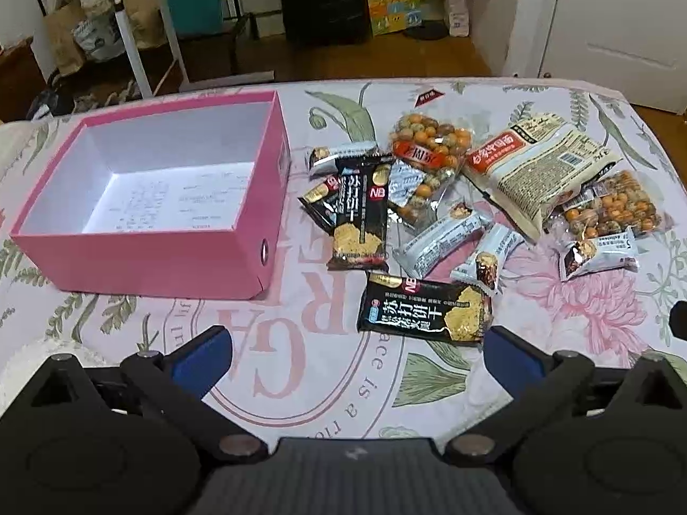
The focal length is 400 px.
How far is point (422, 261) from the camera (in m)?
0.379
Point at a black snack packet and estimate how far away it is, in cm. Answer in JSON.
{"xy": [320, 202], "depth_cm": 43.2}
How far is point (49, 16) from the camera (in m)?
1.189
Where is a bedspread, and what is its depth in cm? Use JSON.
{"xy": [305, 375], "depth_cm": 33.4}
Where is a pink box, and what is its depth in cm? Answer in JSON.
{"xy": [163, 199], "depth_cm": 47.7}
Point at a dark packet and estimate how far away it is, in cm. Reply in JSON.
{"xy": [429, 310], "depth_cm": 34.8}
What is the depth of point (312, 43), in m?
1.599
